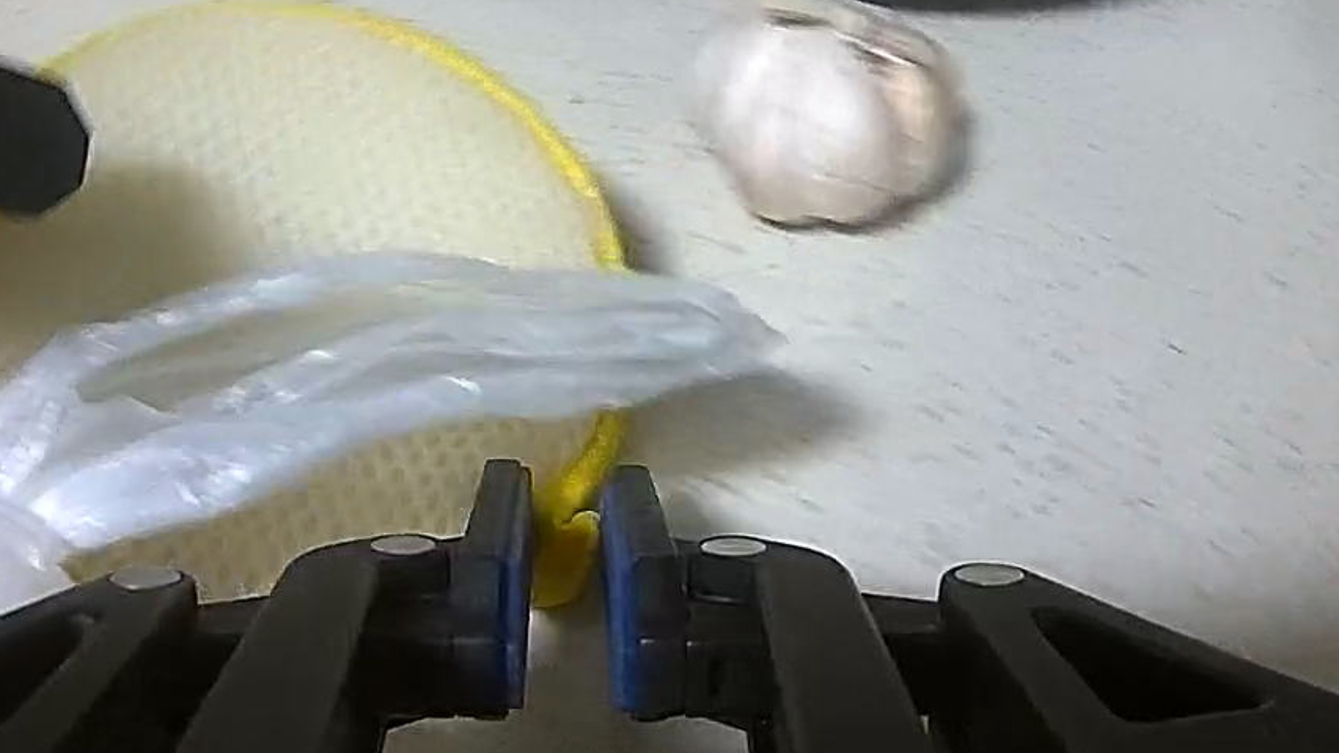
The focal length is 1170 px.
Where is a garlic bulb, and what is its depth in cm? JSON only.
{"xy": [827, 110], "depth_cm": 20.9}
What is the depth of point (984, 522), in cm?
17.1
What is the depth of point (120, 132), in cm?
16.9
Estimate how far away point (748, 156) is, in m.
0.22
